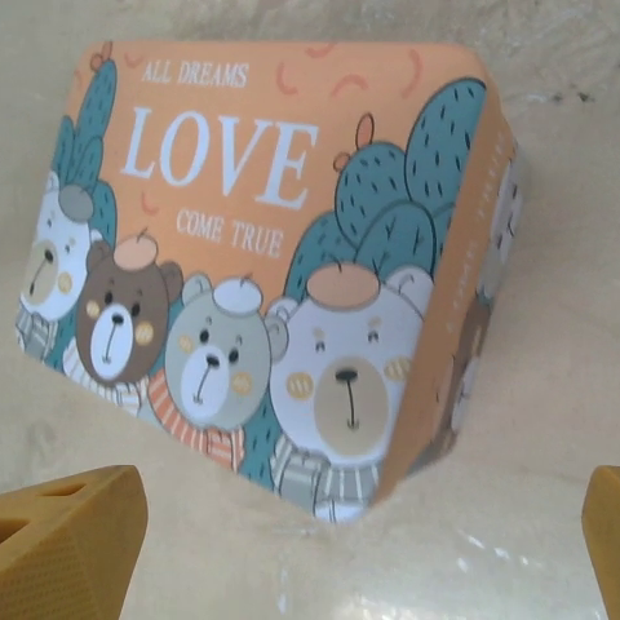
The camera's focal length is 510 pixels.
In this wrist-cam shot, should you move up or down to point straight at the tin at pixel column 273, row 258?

up

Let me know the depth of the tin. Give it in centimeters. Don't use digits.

fifteen centimetres

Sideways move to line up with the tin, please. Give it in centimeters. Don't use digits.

left by three centimetres

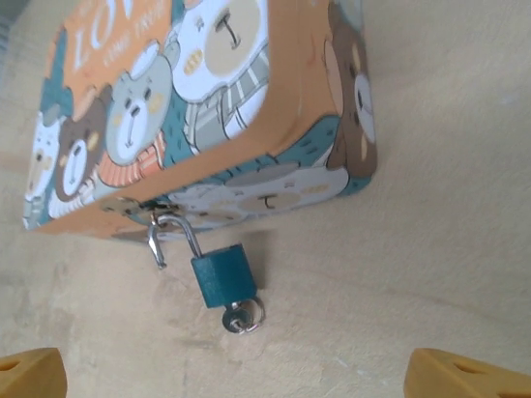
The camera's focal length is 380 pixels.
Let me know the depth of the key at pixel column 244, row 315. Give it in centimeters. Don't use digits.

eighteen centimetres

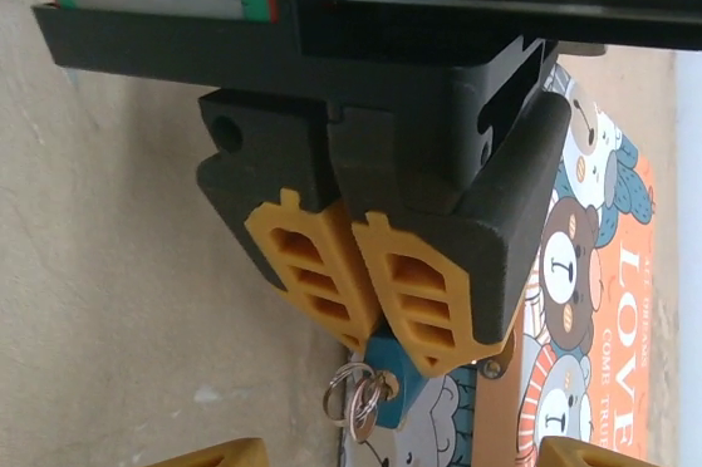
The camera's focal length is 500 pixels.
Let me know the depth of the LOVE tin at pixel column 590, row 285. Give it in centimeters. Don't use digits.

eighteen centimetres

